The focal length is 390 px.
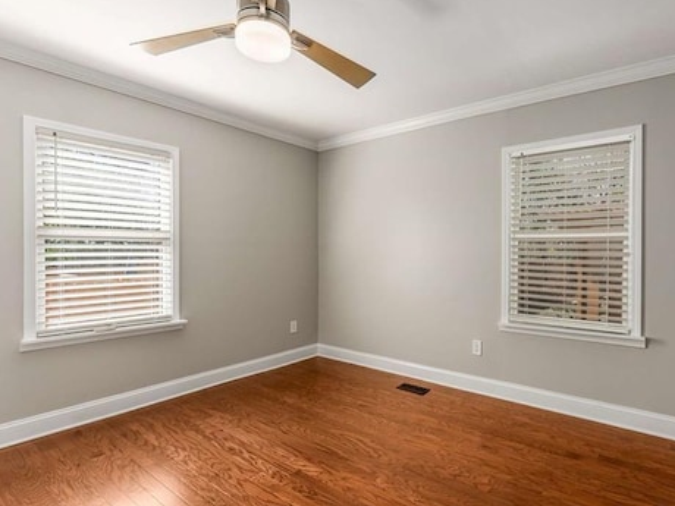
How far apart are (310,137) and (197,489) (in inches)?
135

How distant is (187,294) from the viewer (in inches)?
141

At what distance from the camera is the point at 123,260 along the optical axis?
3251 millimetres

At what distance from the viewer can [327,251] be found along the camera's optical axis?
15.1 feet

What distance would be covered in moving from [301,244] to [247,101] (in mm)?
1609

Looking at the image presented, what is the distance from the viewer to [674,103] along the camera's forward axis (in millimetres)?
2331

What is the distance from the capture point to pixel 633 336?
2.47m

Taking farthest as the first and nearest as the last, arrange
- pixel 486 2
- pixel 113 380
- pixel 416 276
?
pixel 416 276 → pixel 113 380 → pixel 486 2

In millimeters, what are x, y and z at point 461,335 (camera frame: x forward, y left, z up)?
(3425, -1126, -737)

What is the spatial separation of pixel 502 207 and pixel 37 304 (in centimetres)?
340

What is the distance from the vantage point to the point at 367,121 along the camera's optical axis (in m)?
3.85

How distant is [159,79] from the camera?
10.3ft

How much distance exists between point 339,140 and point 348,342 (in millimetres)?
2240

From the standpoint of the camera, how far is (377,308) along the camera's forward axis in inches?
162

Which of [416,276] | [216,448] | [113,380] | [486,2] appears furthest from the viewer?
[416,276]

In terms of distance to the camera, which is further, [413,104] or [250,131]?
[250,131]

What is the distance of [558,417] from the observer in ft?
9.01

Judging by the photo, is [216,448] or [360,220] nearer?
[216,448]

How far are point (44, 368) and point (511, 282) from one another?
3.40m

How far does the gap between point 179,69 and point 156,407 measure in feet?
8.32

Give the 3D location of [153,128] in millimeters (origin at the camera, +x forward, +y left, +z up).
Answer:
(3388, 1442, 999)

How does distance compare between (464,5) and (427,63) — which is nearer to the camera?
(464,5)

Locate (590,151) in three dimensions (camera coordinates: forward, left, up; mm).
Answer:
(2677, -1856, 743)
